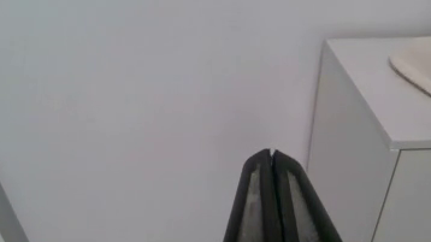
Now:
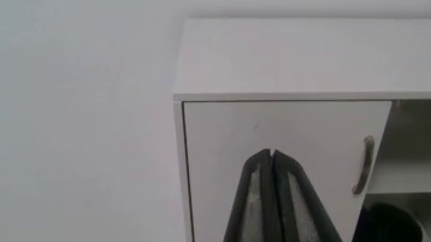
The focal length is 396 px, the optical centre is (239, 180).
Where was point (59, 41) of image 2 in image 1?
[177, 66]
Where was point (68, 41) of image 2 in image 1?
[186, 66]
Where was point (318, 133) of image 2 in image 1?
out of view
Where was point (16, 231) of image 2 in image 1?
out of view
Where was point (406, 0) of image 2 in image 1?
out of view
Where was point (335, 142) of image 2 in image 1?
out of view
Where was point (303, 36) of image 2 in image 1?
out of view
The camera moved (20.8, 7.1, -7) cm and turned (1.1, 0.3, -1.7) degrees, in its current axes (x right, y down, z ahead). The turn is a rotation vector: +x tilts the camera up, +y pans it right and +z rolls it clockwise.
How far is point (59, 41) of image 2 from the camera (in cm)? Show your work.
Same point in image 1: (177, 66)
Lens distortion: small
Without the rotation = (177, 66) rotated by (-1.1, -0.3, 1.7) degrees = (178, 72)
Disparity in x = 178 - 59 = 119 px
Pixels from centre = 178 - 239 = -61 px
Depth = (focal length · move right - pixels from centre · move ahead) / disparity = (396 · 20.8 - (-61) · (-7)) / 119 = (8236.8 - 427) / 119 = 7809.8 / 119 = 65.6 cm
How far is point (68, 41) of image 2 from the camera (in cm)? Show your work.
Same point in image 1: (186, 66)
Lens distortion: small
Without the rotation = (186, 66) rotated by (-1.1, -0.3, 1.7) degrees = (187, 73)
Disparity in x = 187 - 68 = 119 px
Pixels from centre = 187 - 239 = -52 px
Depth = (focal length · move right - pixels from centre · move ahead) / disparity = (396 · 20.8 - (-52) · (-7)) / 119 = (8236.8 - 364) / 119 = 7872.8 / 119 = 66.2 cm
